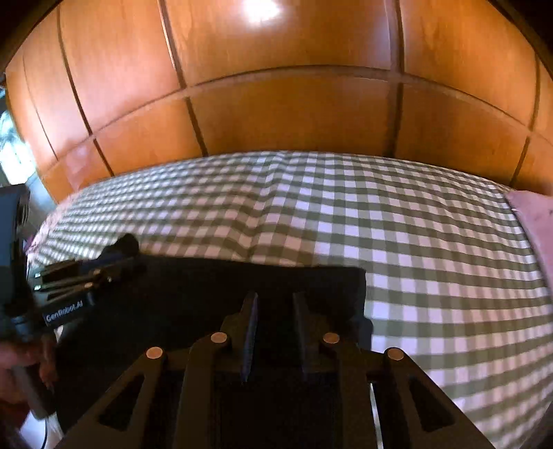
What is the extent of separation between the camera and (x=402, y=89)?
0.235m

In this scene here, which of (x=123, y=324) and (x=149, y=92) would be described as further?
(x=149, y=92)

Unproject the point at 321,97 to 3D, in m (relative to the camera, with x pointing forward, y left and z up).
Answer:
(0.285, -0.074, 0.232)

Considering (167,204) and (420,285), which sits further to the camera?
(167,204)

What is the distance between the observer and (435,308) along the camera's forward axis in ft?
0.477

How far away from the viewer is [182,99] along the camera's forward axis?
0.314 meters

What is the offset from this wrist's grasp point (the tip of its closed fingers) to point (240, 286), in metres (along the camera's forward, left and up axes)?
(0.051, 0.033, -0.004)

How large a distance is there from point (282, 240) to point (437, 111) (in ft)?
1.160

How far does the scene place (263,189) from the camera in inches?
11.25

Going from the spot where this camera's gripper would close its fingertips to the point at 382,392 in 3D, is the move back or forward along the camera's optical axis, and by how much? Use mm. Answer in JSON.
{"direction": "back", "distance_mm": 73}

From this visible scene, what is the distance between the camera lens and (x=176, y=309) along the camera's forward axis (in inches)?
6.55

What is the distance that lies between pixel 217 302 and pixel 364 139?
347 mm

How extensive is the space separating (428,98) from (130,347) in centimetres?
51.6

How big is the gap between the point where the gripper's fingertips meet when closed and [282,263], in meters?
0.073

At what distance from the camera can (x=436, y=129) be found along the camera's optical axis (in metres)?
0.263

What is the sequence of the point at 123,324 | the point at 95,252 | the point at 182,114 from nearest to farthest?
1. the point at 123,324
2. the point at 95,252
3. the point at 182,114

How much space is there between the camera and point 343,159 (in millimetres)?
321

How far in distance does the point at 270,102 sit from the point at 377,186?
0.735 ft

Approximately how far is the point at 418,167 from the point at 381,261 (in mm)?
233

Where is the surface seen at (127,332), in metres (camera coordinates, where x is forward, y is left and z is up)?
(0.148, 0.138, -0.085)

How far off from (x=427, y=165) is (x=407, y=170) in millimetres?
61

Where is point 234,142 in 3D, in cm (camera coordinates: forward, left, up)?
(38.1, 8.3, 19.0)

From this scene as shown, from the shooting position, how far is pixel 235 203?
274mm

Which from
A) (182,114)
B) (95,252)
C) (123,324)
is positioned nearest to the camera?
(123,324)

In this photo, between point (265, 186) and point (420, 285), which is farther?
point (265, 186)

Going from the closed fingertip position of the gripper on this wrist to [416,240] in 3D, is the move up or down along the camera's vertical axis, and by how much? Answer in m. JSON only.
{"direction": "up", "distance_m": 0.036}

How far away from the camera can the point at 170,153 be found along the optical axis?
1.353 feet
